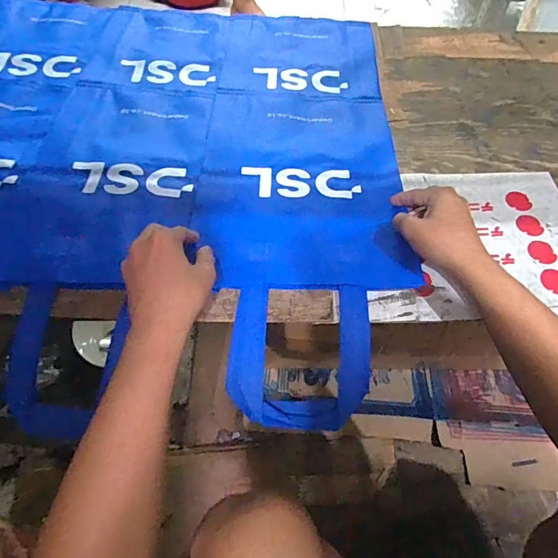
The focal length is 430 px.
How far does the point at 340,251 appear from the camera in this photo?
0.473m

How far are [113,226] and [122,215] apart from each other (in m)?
0.017

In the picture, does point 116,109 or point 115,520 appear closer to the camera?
point 115,520

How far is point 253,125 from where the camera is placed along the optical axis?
1.916 ft

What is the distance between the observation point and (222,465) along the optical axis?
0.785m

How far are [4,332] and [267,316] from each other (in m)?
0.653

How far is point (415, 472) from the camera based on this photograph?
0.785 m

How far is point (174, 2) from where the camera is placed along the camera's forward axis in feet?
5.835

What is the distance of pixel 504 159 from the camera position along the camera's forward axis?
55.5 cm

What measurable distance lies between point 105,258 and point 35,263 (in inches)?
2.64

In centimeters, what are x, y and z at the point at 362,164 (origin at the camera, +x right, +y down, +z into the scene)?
(10.8, -14.9, 54.3)

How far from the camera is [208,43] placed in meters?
0.715

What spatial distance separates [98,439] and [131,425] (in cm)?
2.2

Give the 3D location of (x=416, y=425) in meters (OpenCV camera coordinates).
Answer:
(0.256, 0.270, 0.807)

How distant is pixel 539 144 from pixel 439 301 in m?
0.330

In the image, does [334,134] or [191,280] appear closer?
[191,280]

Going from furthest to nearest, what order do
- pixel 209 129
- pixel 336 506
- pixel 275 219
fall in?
pixel 336 506 → pixel 209 129 → pixel 275 219

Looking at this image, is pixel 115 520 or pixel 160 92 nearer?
pixel 115 520

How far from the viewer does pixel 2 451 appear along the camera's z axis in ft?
2.679

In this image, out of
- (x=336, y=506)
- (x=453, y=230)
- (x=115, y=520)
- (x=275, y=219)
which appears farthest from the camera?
(x=336, y=506)

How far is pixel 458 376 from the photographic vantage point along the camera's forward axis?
2.868 ft

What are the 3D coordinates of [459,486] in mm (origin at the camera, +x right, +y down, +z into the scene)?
(324, 370, 779)

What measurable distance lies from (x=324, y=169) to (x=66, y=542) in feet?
1.439
